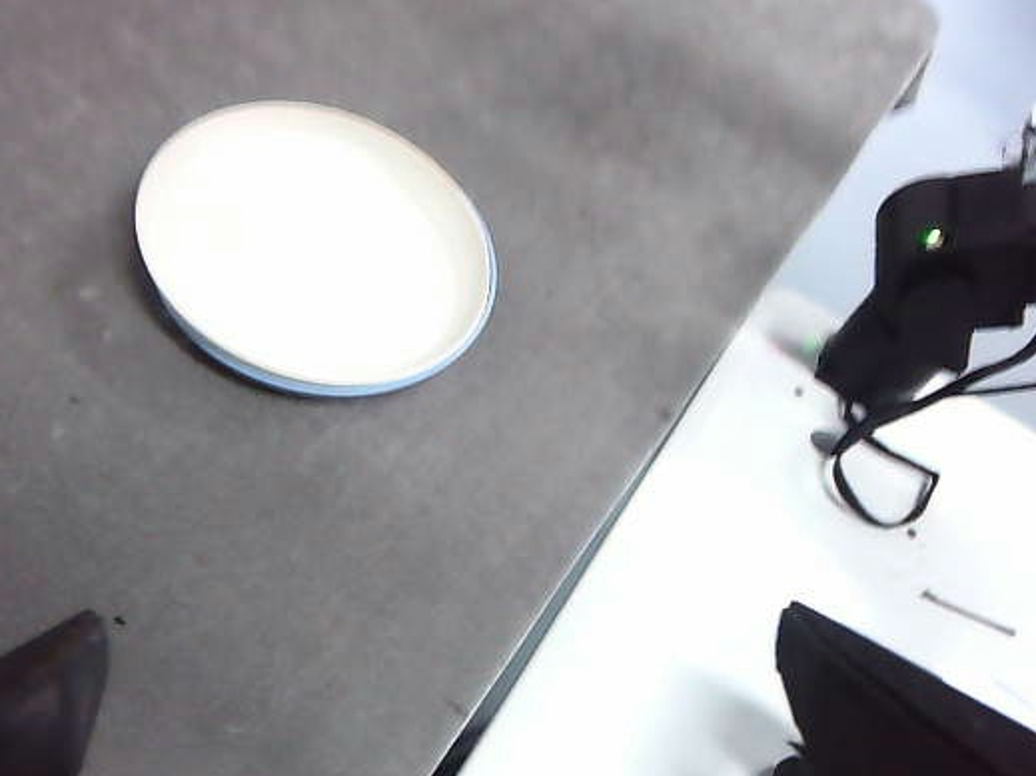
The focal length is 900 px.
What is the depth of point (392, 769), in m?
0.402
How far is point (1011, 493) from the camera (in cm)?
55.9
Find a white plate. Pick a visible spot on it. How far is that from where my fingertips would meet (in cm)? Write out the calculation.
Where the fingertips would meet: pixel (453, 631), depth ≈ 12.3 cm
White plate: pixel (318, 254), depth ≈ 54.2 cm
Forward = object depth - fingertip depth = 54.2 - 12.3 = 41.9 cm
Right of the fingertips ≈ -7.7 cm
Down from the fingertips ≈ -12.5 cm
Total distance = √(forward² + right² + down²) = √(41.9² + (-7.7)² + (-12.5)²) = 44.4 cm
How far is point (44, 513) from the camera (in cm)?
43.1
